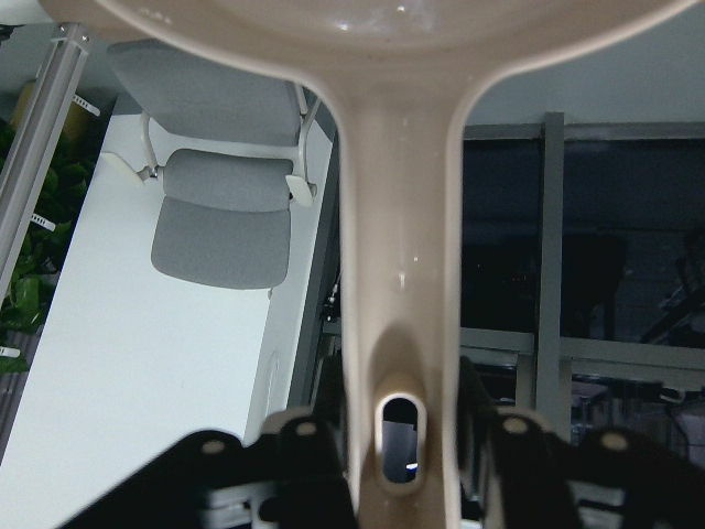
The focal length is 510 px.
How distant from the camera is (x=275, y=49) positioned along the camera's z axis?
0.144 meters

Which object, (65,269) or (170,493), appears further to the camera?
(65,269)

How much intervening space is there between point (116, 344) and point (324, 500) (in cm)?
195.0

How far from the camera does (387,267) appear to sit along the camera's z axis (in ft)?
0.461

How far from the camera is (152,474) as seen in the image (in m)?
0.092

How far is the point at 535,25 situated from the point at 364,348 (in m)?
0.103

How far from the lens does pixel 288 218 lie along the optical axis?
1.590m

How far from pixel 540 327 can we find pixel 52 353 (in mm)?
1738

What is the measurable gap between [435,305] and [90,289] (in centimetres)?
204.1

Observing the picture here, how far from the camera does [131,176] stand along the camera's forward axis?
1570mm

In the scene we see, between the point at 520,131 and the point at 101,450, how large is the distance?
1875mm

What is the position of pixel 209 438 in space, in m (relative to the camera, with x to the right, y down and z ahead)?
(-0.030, 0.035, 0.102)

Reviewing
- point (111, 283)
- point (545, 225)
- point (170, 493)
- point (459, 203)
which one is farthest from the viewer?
point (111, 283)

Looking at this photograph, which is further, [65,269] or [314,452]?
[65,269]

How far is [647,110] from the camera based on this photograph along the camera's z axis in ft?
5.288

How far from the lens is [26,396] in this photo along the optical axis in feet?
6.160

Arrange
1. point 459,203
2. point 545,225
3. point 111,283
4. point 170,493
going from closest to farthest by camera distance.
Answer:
point 170,493
point 459,203
point 545,225
point 111,283

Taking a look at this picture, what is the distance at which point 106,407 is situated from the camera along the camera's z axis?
1.773 meters

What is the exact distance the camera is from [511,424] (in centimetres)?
10.3

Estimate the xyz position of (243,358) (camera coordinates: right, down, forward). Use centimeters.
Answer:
(-37.4, 31.5, 168.3)

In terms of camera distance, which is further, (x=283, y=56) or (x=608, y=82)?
(x=608, y=82)

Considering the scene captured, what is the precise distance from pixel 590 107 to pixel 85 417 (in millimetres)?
2011

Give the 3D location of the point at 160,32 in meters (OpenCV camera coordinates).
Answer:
(-0.051, -0.059, 0.130)
